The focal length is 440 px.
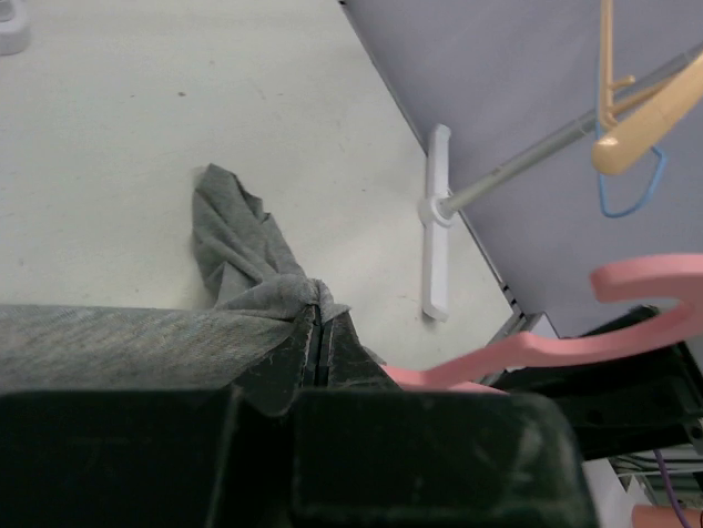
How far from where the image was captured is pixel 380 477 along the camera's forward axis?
3.1 centimetres

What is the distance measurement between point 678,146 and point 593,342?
0.595 metres

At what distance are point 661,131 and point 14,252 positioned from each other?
471 millimetres

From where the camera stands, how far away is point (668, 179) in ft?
2.052

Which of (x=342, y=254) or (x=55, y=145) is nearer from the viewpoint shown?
(x=55, y=145)

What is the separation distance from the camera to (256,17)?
2.015ft

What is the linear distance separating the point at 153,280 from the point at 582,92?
646mm

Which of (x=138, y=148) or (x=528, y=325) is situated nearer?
(x=138, y=148)

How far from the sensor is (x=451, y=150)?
0.809m

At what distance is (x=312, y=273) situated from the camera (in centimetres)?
52.2

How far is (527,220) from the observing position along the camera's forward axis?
77.2 cm

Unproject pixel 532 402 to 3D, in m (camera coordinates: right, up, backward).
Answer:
(0.015, -0.011, -0.035)

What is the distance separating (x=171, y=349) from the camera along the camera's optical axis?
23.5cm

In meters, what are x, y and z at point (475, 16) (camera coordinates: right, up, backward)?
(0.199, 0.400, -0.703)

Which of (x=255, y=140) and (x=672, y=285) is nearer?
(x=672, y=285)

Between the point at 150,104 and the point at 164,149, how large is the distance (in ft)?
0.175

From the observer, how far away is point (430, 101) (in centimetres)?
80.0

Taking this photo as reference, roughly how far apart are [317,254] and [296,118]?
0.199m

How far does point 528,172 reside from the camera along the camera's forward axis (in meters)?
0.741

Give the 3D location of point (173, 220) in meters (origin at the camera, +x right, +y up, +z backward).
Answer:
(-0.180, 0.044, -0.435)

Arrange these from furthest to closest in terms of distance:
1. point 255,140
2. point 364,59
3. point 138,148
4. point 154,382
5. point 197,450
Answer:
point 364,59, point 255,140, point 138,148, point 154,382, point 197,450

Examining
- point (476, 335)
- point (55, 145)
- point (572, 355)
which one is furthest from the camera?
point (476, 335)

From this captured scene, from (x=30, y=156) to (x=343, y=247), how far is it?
1.121 feet
